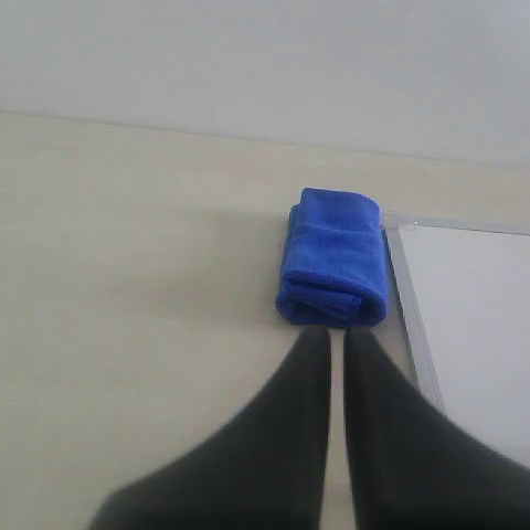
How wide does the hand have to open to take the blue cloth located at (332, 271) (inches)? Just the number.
3
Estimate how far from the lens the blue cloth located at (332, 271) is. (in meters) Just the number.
0.39
